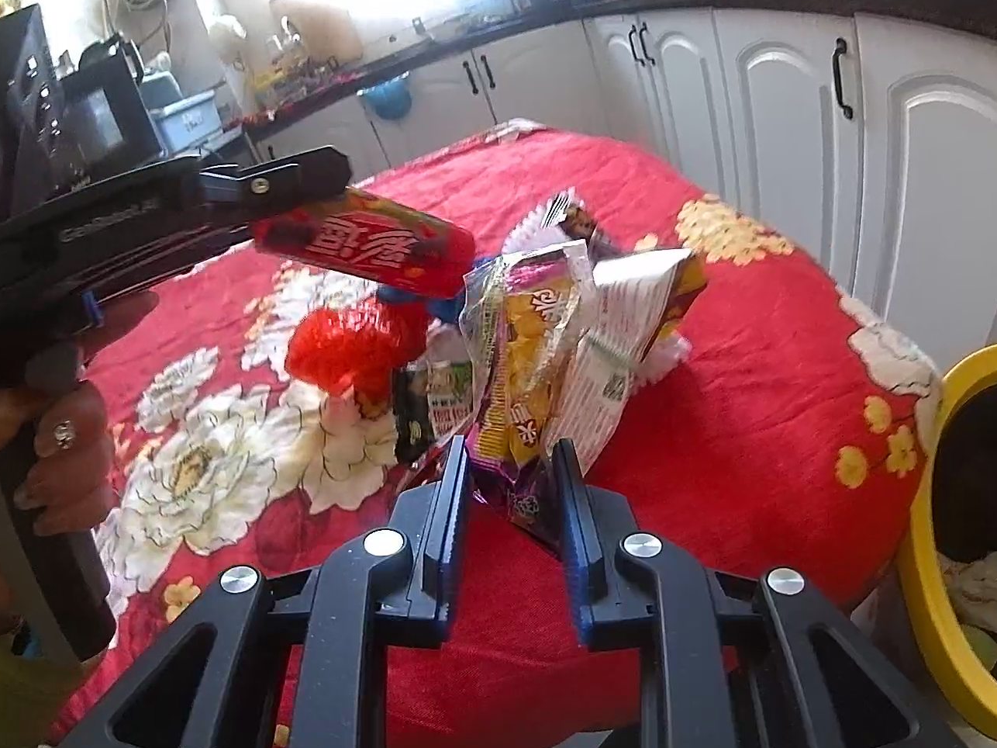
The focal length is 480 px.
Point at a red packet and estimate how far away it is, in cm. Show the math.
Location: (362, 233)
Opposite edges: (353, 274), (376, 196)
Apparent size = √((376 − 353)² + (274 − 196)²) = 81 px
Physical size ≈ 3.1 cm
Distance = focal length × physical size ÷ apparent size = 480 × 3.1 ÷ 81 = 18.4 cm
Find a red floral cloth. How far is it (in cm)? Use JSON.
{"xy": [776, 451], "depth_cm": 17.3}
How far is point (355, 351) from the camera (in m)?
0.256
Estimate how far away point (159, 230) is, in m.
0.093
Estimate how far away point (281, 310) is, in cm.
39.9
